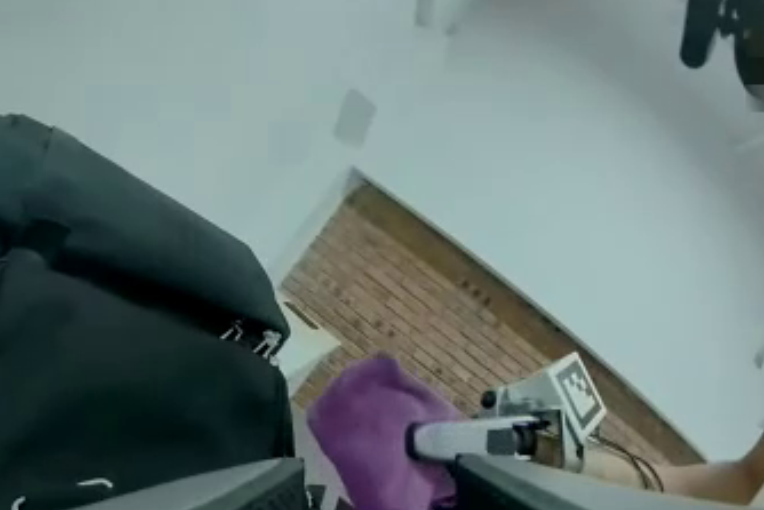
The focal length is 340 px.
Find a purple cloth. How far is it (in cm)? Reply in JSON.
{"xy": [364, 415], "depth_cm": 20.4}
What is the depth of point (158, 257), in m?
0.229
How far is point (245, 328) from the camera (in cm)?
30.4
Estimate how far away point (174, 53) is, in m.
0.609
